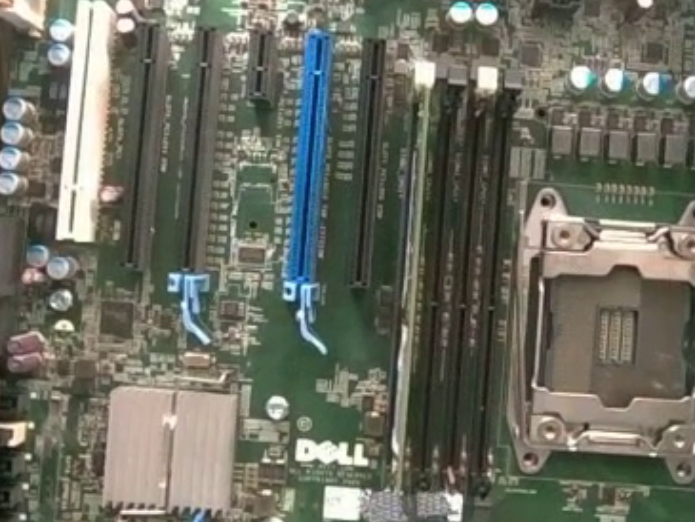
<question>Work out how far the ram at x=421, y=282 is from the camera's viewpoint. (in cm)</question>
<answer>Approximately 27.6 cm</answer>
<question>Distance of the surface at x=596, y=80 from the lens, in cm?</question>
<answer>Approximately 27.5 cm</answer>
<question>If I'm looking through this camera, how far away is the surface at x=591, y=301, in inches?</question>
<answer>Approximately 10.7 in</answer>
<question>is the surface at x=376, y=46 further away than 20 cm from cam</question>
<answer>Yes</answer>
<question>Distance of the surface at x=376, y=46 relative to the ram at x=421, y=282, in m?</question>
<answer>Approximately 0.088 m</answer>
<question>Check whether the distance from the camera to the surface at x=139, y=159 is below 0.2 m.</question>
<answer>No</answer>
